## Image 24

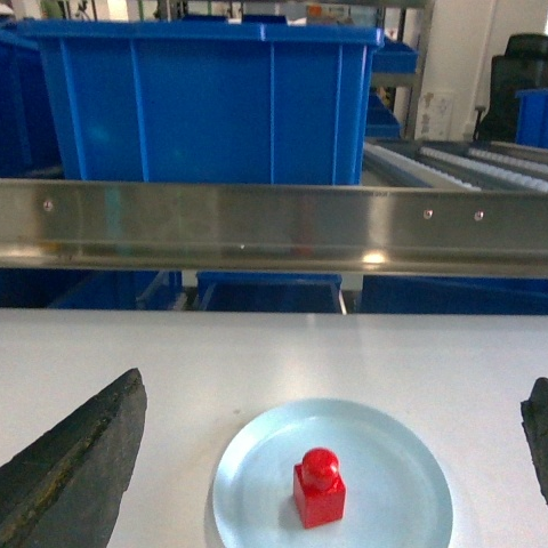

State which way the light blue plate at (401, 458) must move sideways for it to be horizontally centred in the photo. left
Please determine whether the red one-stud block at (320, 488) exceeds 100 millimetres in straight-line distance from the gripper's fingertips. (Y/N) Y
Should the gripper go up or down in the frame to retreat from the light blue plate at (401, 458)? up
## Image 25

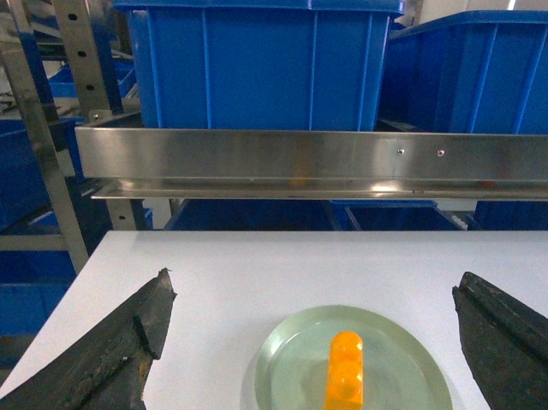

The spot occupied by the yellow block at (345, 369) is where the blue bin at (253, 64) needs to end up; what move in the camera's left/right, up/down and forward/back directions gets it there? right: 90 millimetres, down: 322 millimetres, back: 139 millimetres
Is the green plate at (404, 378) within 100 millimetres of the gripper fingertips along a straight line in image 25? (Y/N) N
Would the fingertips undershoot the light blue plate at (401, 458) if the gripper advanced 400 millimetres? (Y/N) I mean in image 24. N
